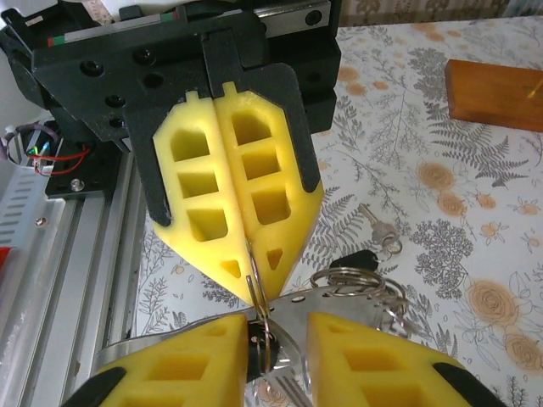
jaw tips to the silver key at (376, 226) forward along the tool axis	223 mm
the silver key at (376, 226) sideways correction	104 mm right
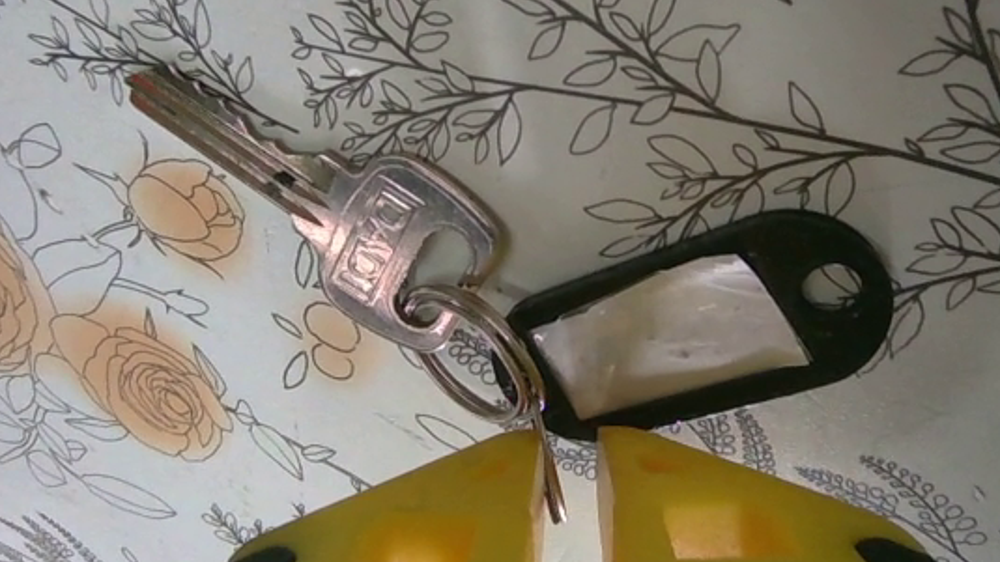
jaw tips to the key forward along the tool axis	13 mm
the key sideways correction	25 mm left
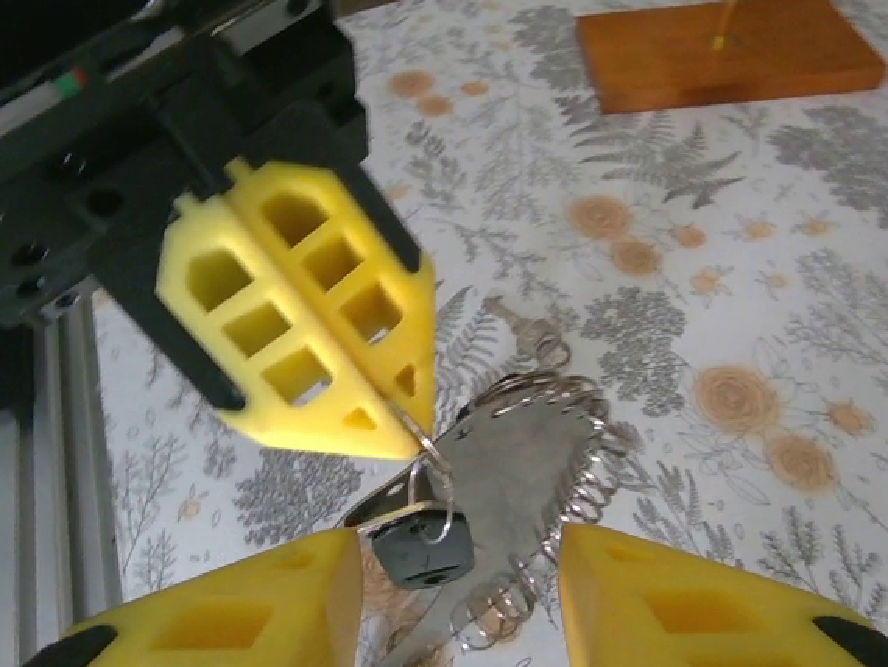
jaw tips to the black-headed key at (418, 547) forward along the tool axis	31 mm
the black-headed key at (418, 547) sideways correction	9 mm left
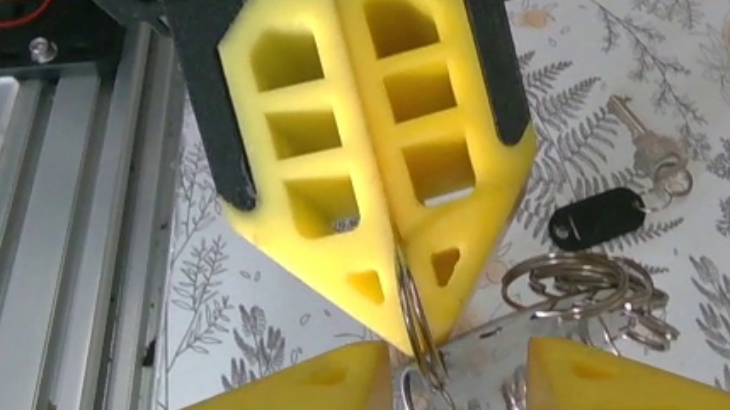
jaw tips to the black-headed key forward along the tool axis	193 mm
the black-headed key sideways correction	70 mm right
